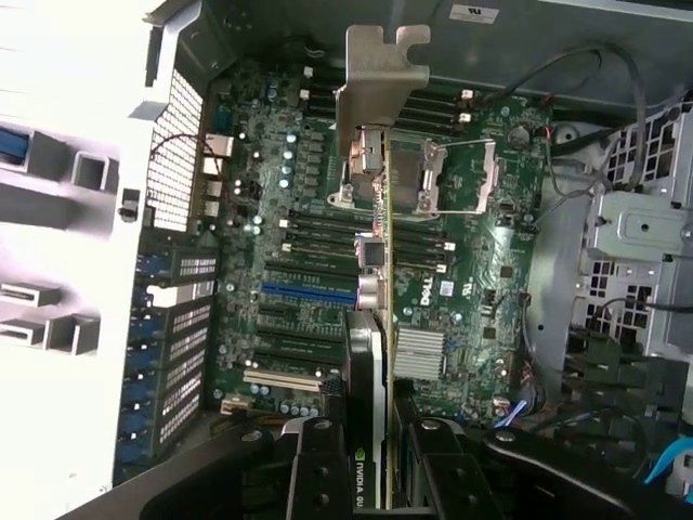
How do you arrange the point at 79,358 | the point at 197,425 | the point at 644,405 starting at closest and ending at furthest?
1. the point at 644,405
2. the point at 197,425
3. the point at 79,358

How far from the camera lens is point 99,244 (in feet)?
1.338

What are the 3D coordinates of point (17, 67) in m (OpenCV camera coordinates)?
(-0.318, -0.192, 0.410)

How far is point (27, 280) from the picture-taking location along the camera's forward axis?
1.338ft

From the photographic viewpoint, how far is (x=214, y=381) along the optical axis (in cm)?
39.5

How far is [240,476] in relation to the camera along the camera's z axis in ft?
0.303

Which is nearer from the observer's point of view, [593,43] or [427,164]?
[593,43]

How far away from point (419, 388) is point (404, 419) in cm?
28.8

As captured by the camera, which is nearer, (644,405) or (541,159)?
(644,405)

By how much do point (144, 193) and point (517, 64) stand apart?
11.65 inches

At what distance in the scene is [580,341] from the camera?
1.117 feet

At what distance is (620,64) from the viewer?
12.23 inches

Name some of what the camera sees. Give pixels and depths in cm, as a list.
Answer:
- gpu [375, 356]: 13.5 cm
- CPU socket [406, 179]: 38.9 cm

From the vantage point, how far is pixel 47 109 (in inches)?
16.15

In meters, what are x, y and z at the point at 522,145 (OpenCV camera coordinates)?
(0.161, -0.109, 0.385)

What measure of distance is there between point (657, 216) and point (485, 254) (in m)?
0.133

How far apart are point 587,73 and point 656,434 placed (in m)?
0.281

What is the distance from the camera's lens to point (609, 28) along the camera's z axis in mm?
268
